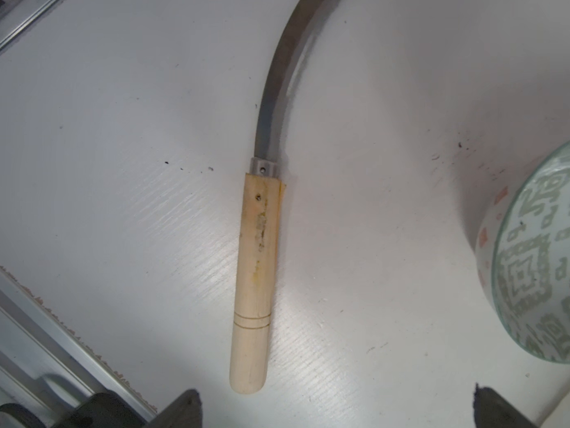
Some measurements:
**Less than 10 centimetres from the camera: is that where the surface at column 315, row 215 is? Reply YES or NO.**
NO

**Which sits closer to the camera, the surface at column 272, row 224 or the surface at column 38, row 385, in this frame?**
The surface at column 272, row 224

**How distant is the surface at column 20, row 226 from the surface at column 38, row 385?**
10.3 centimetres

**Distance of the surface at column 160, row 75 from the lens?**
17.8 centimetres

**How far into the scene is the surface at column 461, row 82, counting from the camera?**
16.7 centimetres

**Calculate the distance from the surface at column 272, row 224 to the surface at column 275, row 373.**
10.8 centimetres

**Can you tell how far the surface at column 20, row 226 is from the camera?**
19.3 centimetres

